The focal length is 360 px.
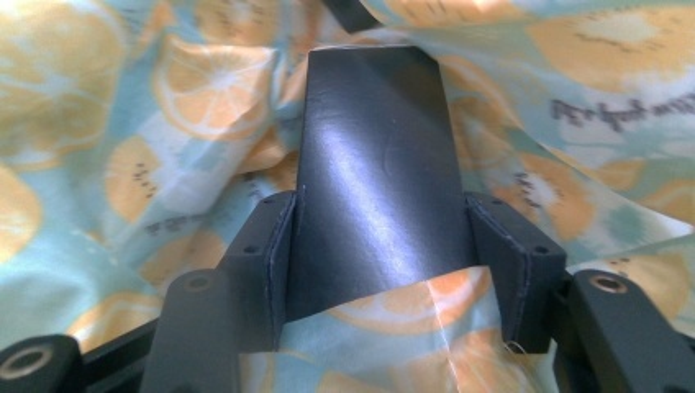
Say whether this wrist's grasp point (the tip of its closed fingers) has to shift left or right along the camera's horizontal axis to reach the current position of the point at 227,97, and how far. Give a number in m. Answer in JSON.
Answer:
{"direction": "left", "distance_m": 0.048}

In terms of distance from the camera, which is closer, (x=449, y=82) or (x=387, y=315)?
(x=387, y=315)

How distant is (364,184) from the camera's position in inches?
3.65

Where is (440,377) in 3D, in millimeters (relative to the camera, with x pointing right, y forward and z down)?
(17, 65, 34)

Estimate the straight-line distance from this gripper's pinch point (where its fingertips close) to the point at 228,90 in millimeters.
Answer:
64

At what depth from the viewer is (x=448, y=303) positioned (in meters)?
0.072

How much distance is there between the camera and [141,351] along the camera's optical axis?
0.063 meters

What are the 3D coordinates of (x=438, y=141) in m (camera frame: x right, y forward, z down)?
(0.025, 0.099, -0.015)

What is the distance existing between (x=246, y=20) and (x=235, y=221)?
0.074 m

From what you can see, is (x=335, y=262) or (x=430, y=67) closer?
(x=335, y=262)

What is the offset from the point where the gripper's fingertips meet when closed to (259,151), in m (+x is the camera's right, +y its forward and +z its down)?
(-0.044, 0.032, -0.024)

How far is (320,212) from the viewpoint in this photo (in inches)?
3.58

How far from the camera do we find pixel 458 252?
0.085 meters

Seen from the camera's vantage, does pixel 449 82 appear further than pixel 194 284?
Yes

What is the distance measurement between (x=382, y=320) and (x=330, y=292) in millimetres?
15

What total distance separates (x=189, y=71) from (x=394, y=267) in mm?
91

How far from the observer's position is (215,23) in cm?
11.3

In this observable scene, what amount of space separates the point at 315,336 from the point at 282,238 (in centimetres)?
2.2

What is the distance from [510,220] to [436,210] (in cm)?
1.7

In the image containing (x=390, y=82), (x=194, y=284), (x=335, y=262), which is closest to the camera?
(x=194, y=284)

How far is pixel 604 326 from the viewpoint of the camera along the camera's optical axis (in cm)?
5.3

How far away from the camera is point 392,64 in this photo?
11.8cm

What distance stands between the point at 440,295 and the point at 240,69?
3.75 inches

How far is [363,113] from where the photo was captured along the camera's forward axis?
104 mm

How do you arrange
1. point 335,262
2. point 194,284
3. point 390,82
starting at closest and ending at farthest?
point 194,284 → point 335,262 → point 390,82

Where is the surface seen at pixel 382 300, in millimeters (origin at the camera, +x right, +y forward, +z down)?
(8, 76, 22)

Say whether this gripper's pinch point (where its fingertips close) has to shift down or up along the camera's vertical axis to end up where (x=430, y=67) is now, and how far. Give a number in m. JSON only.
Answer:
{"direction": "up", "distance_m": 0.049}
